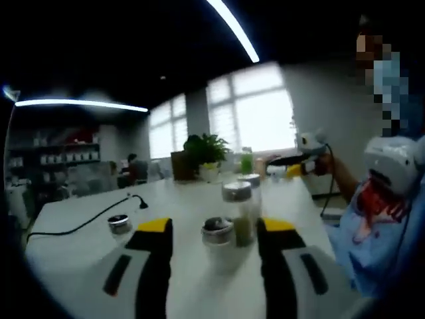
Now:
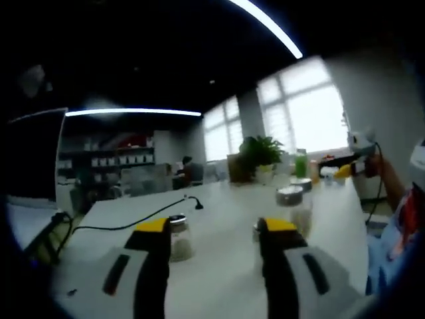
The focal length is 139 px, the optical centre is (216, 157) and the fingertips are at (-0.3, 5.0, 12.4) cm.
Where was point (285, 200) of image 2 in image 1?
[232, 196]
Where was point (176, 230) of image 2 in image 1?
[119, 231]
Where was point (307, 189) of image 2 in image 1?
[255, 185]
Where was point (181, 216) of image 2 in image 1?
[124, 216]
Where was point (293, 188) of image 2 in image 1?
[241, 184]
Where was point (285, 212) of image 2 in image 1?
[234, 208]
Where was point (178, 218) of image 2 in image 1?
[121, 219]
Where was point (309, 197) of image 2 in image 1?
[258, 192]
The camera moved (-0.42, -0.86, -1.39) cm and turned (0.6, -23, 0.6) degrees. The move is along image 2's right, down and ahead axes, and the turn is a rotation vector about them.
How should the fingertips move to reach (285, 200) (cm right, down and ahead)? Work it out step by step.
In image 1: (232, 196)
Lens distortion: too large to triangulate
Depth ~ 21.7 cm
Right of the camera ~ 12.2 cm
Down from the camera ~ 7.6 cm
From the fingertips = (right, down, depth) - fingertips = (12.2, 7.6, 21.7) - (-0.3, 5.0, 12.4) = (12.5, 2.6, 9.3) cm
Between the fingers? no
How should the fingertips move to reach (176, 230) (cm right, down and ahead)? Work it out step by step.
In image 1: (119, 231)
Lens distortion: too large to triangulate
Depth ~ 22.7 cm
Right of the camera ~ -7.5 cm
Down from the camera ~ 13.6 cm
From the fingertips = (right, down, depth) - fingertips = (-7.5, 13.6, 22.7) - (-0.3, 5.0, 12.4) = (-7.2, 8.6, 10.3) cm
Between the fingers? no
